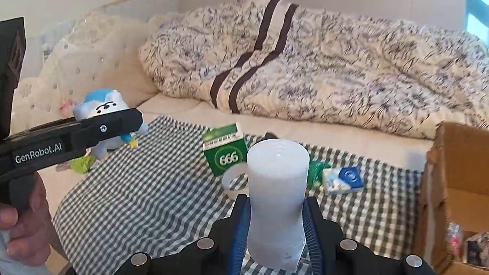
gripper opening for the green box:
9.0 centimeters.
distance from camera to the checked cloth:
44.5 centimeters.
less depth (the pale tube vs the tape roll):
The pale tube.
